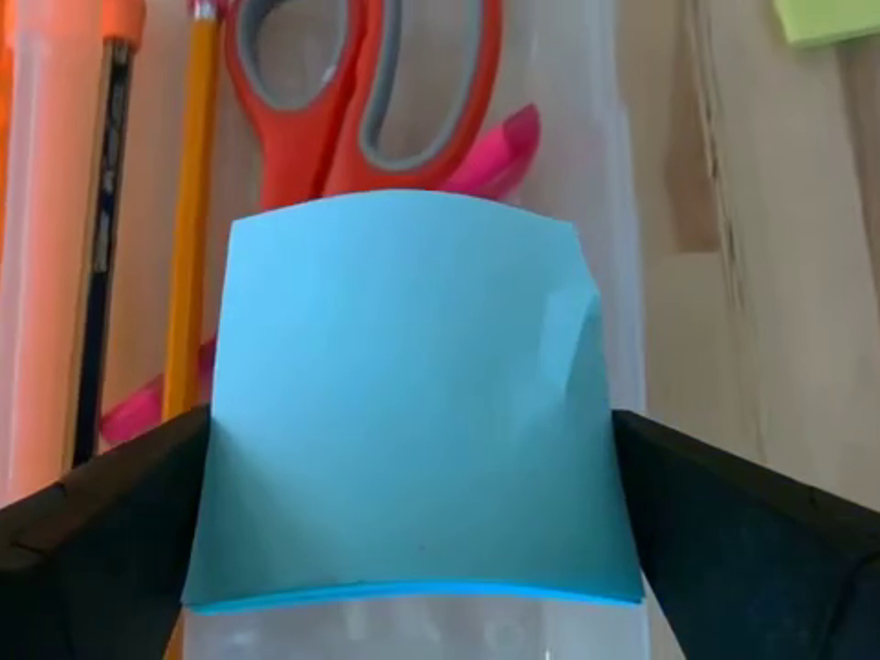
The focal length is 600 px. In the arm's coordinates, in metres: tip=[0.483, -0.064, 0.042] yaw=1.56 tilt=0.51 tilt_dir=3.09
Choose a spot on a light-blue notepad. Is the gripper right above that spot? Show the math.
Light-blue notepad: pixel (413, 477)
Going straight down, the gripper lands at: (425, 439)
Error right in the picture ~ -0.004 m
Error up in the picture ~ -0.005 m
Picture right, in the arm's axes = (cos(yaw), sin(yaw)) = (cos(1.56), sin(1.56)) = (0.011, 1.000)
Picture up, in the arm's axes = (-sin(yaw), cos(yaw)) = (-1.000, 0.011)
Move = error right * picture right + error up * picture up = -0.004 * (0.011, 1.000) + (-0.005) * (-1.000, 0.011) = (0.005, -0.004) m
Goal = tip + move = (0.483, -0.064) + (0.005, -0.004) = (0.488, -0.068) m
Length of the move = sqrt(0.005**2 + (-0.004)**2) = 0.006 m
Lined up (within 0.02 m)? 0.006 < 0.02, so yes
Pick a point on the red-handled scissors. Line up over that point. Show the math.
Red-handled scissors: pixel (319, 131)
Going straight down, the gripper lands at: (425, 439)
Error right in the picture ~ -0.022 m
Error up in the picture ~ 0.075 m
Picture right, in the arm's axes = (cos(yaw), sin(yaw)) = (cos(1.56), sin(1.56)) = (0.011, 1.000)
Picture up, in the arm's axes = (-sin(yaw), cos(yaw)) = (-1.000, 0.011)
Move = error right * picture right + error up * picture up = -0.022 * (0.011, 1.000) + 0.075 * (-1.000, 0.011) = (-0.075, -0.021) m
Goal = tip + move = (0.483, -0.064) + (-0.075, -0.021) = (0.408, -0.085) m
Length of the move = sqrt((-0.075)**2 + (-0.021)**2) = 0.078 m
Lined up already (within 0.02 m)? 0.078 >= 0.02, so no
